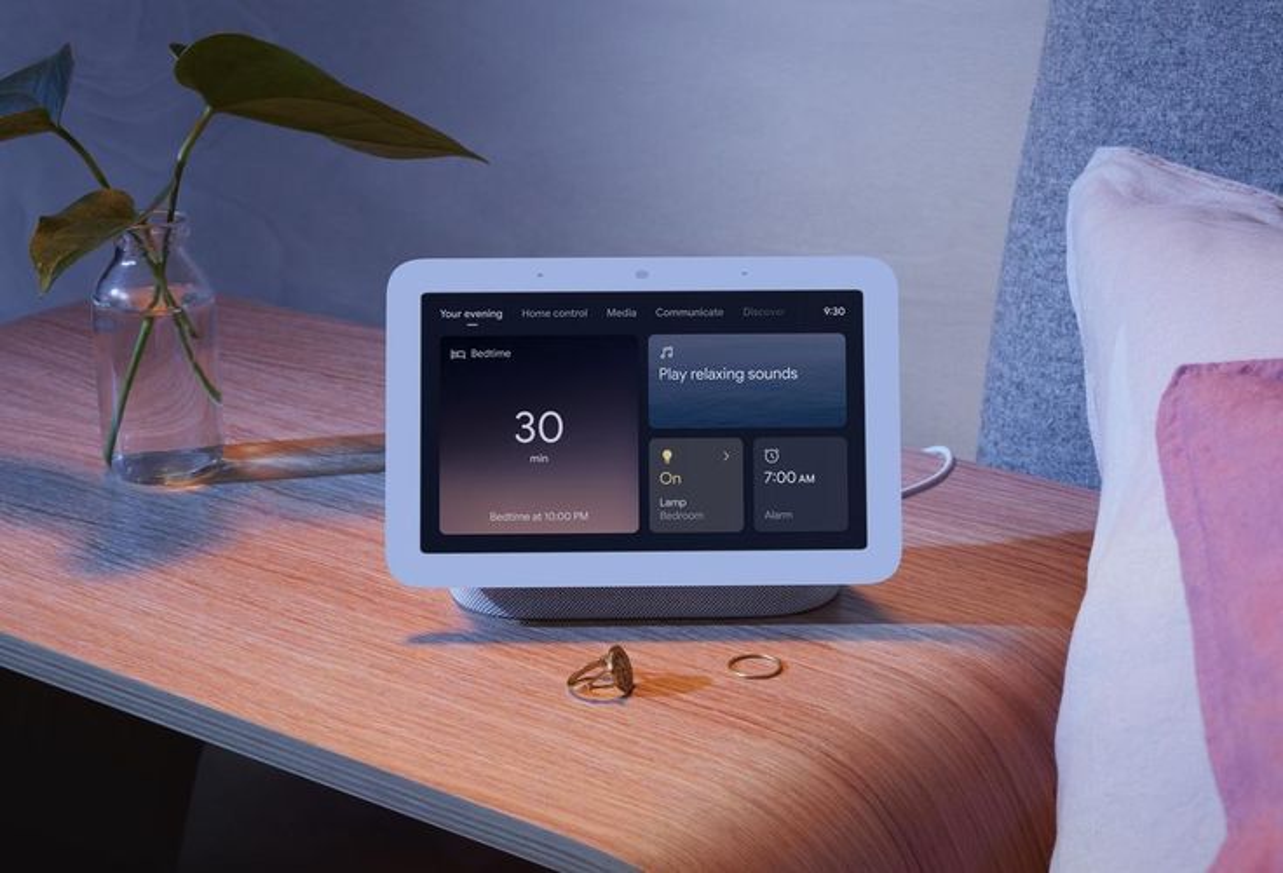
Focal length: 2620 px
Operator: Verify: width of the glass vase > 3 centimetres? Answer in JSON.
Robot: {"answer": true}
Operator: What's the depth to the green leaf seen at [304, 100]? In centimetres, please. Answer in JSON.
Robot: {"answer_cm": 100.4}
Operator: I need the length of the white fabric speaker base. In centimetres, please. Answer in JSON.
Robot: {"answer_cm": 13.6}
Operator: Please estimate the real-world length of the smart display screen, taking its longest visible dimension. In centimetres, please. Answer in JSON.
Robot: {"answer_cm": 15.6}
